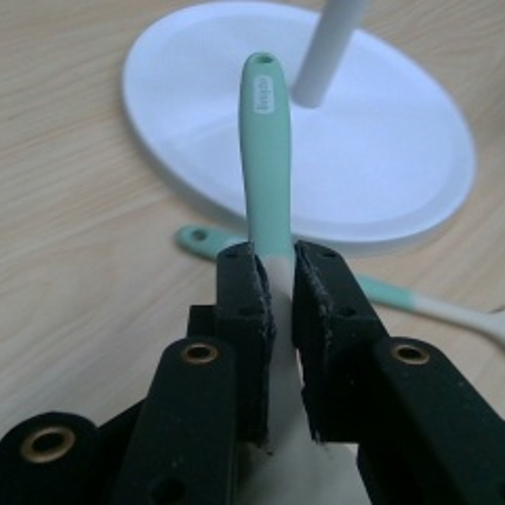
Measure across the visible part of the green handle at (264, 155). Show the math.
Actual span ≈ 1.1 cm
Edges: (244, 156), (290, 155)
Apparent span = √((290 - 244)² + (156 - 155)²) = 46 px
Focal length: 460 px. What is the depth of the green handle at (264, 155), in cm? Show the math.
Distance = focal length × actual span / apparent span = 460 × 1.1 / 46 = 11.0 cm
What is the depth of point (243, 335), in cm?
7.7
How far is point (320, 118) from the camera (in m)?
0.261
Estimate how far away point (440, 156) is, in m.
0.265
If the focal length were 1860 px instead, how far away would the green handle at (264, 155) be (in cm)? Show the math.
Distance = focal length × actual span / apparent span = 1860 × 1.1 / 46 = 44.5 cm
